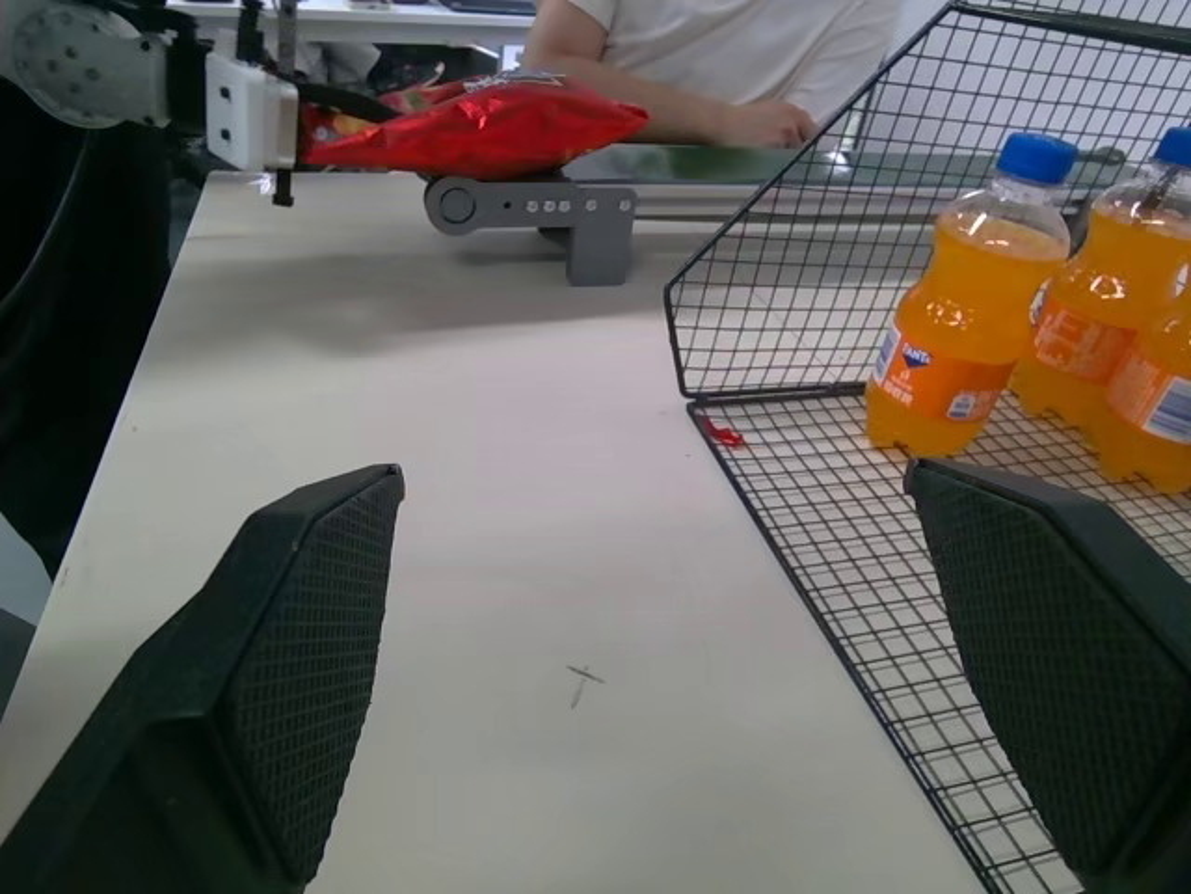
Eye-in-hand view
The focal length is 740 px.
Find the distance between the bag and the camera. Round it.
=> ~0.45 m
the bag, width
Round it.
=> ~0.06 m
